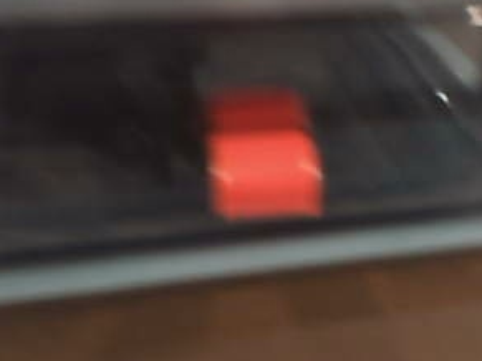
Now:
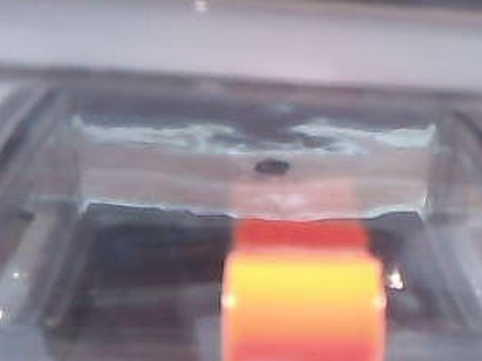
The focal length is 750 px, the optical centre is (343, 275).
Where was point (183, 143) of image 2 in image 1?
moved
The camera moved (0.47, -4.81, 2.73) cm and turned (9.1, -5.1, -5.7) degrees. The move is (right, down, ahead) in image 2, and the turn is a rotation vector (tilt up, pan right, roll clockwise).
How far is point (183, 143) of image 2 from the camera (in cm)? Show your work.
Match in image 1: it moved, so can't triangulate
Estimated depth ≈ 7.7 cm
